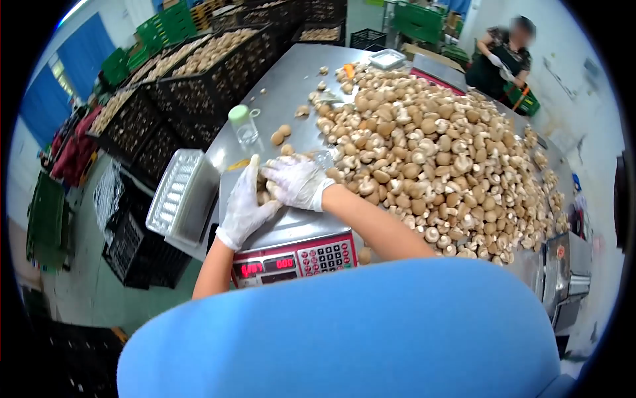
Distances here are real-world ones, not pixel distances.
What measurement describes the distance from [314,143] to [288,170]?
293 mm

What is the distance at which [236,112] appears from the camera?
0.538m

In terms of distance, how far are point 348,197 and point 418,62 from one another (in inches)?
36.24

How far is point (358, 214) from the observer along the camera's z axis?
13.52 inches

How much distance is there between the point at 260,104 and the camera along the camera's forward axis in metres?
0.760

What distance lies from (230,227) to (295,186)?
14.4cm

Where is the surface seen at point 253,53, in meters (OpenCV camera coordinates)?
(-0.320, -0.724, 0.761)

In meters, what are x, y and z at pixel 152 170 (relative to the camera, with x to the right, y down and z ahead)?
(-1.035, -0.191, 0.938)

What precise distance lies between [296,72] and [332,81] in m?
0.180

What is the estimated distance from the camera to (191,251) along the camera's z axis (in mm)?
514

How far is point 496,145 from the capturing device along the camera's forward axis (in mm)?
377

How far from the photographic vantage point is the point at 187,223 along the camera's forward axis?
1.487 feet

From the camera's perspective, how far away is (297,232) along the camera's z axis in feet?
1.412

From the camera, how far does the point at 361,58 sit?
33.75 inches

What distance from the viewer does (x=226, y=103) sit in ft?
2.537

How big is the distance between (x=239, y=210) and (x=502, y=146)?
673 millimetres

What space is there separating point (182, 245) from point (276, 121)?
0.538m

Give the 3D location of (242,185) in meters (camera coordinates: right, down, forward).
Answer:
(-0.154, -0.033, 0.388)
